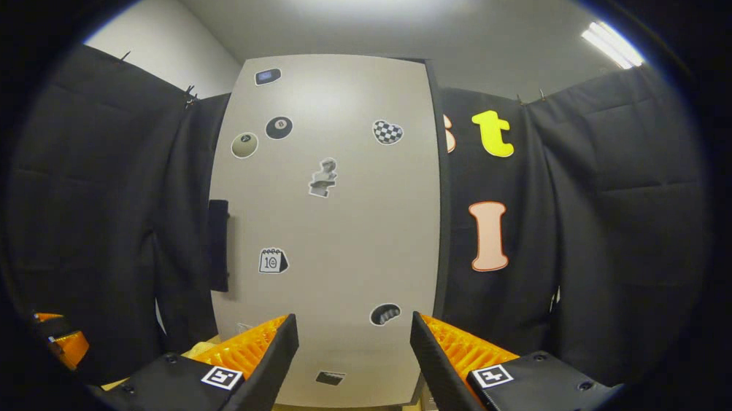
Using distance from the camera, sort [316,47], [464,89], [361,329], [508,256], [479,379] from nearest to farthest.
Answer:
[479,379]
[361,329]
[508,256]
[464,89]
[316,47]

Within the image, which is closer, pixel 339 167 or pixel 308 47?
pixel 339 167

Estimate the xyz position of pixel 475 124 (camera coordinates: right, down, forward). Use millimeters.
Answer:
(502, -424, 930)

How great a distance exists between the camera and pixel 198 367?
53 mm

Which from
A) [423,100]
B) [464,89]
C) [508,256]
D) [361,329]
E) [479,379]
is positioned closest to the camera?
[479,379]

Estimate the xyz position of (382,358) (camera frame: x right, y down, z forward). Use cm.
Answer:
(3.1, 27.5, 29.8)

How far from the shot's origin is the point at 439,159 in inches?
13.54

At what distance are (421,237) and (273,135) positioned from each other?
29.0cm

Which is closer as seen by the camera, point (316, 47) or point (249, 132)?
point (249, 132)

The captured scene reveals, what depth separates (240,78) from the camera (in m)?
0.348

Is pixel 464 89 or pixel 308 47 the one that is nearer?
pixel 464 89

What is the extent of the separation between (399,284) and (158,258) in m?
0.910

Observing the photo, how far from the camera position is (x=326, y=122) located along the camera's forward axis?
0.344 metres

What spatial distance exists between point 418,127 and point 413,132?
1.4 cm

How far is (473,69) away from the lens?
1090 millimetres

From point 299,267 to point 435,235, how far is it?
8.08 inches

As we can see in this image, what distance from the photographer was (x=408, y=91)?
1.185ft

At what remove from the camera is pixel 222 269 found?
30.1 centimetres

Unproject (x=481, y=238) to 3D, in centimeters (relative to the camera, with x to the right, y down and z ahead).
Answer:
(45.0, 13.8, 82.1)

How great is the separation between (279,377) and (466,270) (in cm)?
85.0

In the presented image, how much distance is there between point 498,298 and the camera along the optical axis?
0.773 meters

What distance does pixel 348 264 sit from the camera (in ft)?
1.044

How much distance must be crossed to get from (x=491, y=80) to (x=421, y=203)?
4.233ft
